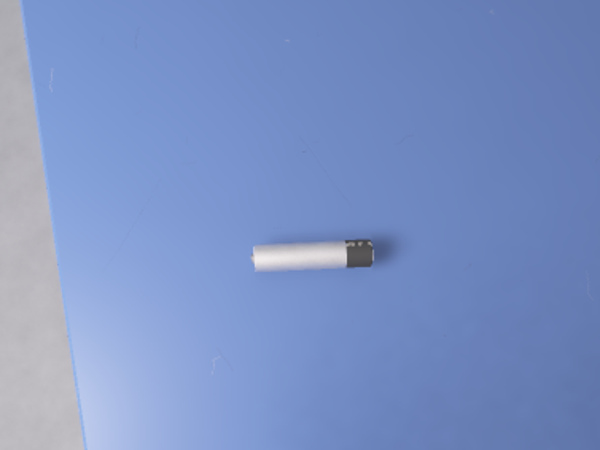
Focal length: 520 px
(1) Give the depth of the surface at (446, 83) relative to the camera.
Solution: Depth: 223 mm.
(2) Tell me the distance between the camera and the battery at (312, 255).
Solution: About 192 mm.
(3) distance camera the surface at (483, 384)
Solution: The camera is 189 mm from the surface at (483, 384).
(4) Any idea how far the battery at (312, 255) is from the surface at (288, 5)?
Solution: Close to 112 mm.
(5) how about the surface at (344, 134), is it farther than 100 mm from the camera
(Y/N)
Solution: Y
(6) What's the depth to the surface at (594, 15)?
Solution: Around 232 mm.
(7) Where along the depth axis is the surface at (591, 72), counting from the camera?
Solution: That's 225 mm.
